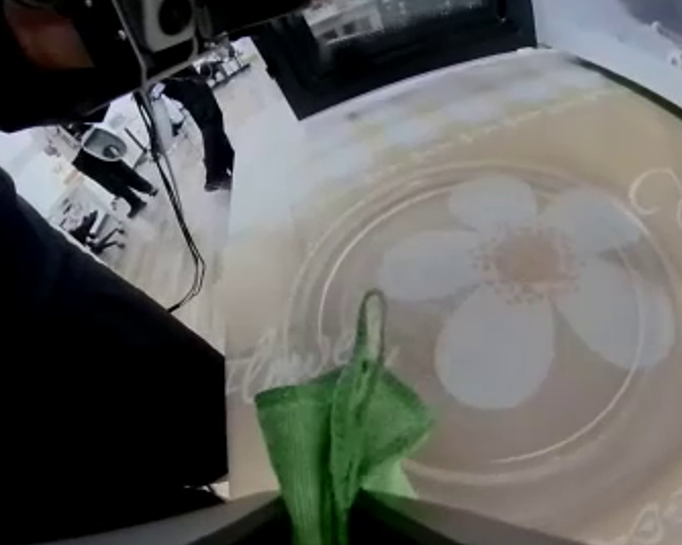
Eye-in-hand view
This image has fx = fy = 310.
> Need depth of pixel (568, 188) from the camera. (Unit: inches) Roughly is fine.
8 inches
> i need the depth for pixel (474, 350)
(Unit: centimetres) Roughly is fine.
16 centimetres
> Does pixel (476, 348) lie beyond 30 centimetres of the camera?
nope
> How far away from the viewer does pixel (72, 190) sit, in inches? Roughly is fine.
109 inches
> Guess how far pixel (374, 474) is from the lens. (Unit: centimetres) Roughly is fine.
9 centimetres
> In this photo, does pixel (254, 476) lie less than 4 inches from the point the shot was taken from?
nope
